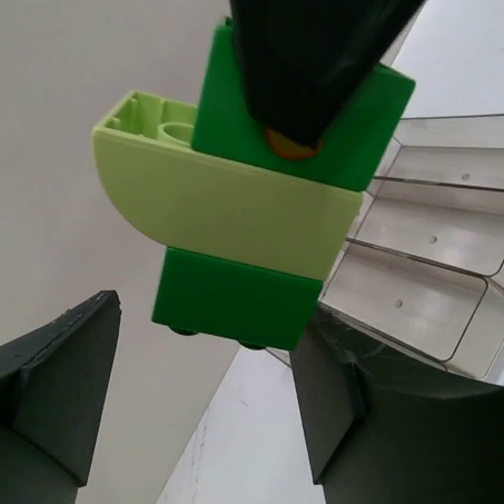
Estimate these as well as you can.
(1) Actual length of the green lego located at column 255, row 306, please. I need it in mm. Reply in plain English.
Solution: A ruler laid along the green lego located at column 255, row 306 would read about 34 millimetres.
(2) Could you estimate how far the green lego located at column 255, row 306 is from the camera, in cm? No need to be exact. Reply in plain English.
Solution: Seen from the camera, the green lego located at column 255, row 306 lies at a depth of 10 centimetres.
